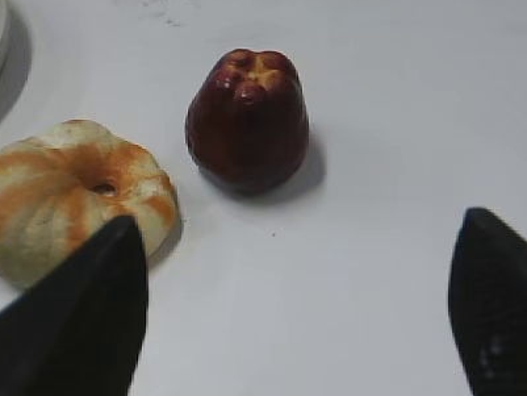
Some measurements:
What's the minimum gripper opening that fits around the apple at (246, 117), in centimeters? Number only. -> 6.7
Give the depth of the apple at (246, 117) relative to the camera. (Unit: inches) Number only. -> 13.2
